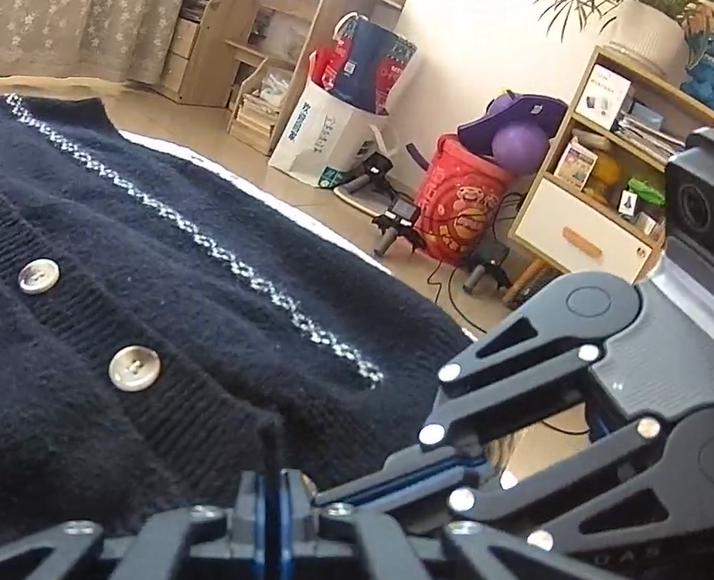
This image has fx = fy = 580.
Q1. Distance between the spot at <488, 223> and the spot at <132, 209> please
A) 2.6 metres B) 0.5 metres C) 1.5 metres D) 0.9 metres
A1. C) 1.5 metres

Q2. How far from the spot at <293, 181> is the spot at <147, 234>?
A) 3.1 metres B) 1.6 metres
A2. B) 1.6 metres

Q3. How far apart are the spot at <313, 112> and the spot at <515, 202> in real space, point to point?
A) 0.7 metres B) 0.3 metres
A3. A) 0.7 metres

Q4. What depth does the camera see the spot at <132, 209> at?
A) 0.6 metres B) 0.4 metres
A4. B) 0.4 metres

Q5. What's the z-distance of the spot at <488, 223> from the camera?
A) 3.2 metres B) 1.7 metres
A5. B) 1.7 metres

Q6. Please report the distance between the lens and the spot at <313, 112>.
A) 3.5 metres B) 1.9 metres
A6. B) 1.9 metres

